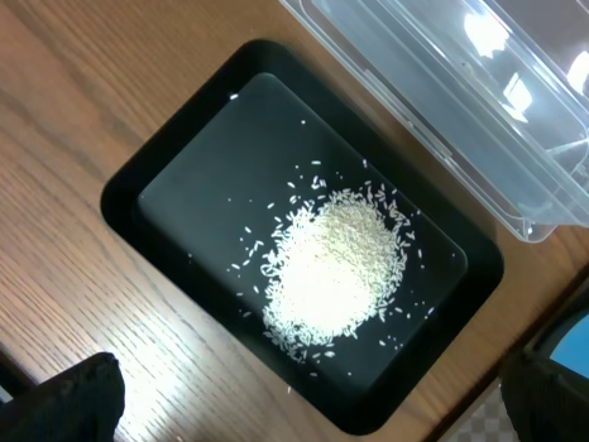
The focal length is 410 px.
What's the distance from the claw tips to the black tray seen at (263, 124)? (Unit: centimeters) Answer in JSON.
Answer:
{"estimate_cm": 28.3}
